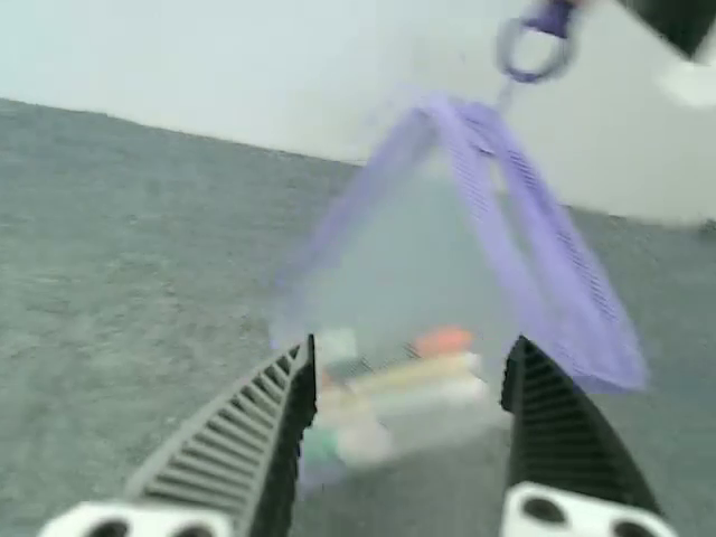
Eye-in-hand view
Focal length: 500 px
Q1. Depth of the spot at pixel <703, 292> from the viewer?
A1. approx. 24.4 inches

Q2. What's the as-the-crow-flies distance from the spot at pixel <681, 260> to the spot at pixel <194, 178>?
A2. approx. 23.6 inches

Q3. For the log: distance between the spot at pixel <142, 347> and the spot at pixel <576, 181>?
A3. approx. 20.5 inches

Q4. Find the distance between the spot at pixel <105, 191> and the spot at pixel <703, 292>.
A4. approx. 26.4 inches

